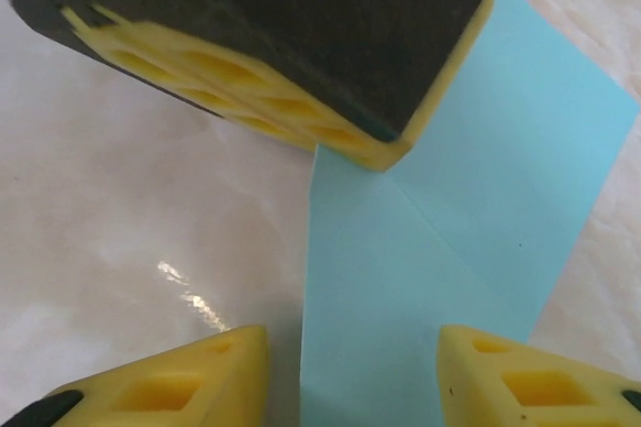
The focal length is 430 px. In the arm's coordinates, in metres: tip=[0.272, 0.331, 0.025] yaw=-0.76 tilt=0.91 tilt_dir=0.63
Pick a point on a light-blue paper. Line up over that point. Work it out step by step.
Light-blue paper: at (461, 243)
Going straight down, the gripper lands at: (341, 350)
Offset right in the picture ~ 0.035 m
Offset up in the picture ~ 0.030 m
Picture right, in the arm's axes = (cos(yaw), sin(yaw)) = (cos(-0.76), sin(-0.76)) = (0.725, -0.689)
Picture up, in the arm's axes = (-sin(yaw), cos(yaw)) = (0.689, 0.725)
Move = offset right * picture right + offset up * picture up = 0.035 * (0.725, -0.689) + 0.030 * (0.689, 0.725) = (0.046, -0.002) m
Goal = tip + move = (0.272, 0.331) + (0.046, -0.002) = (0.318, 0.329) m
Distance to move = sqrt(0.046**2 + (-0.002)**2) = 0.046 m
Lined up before the move (within 0.02 m)? 0.046 >= 0.02, so no
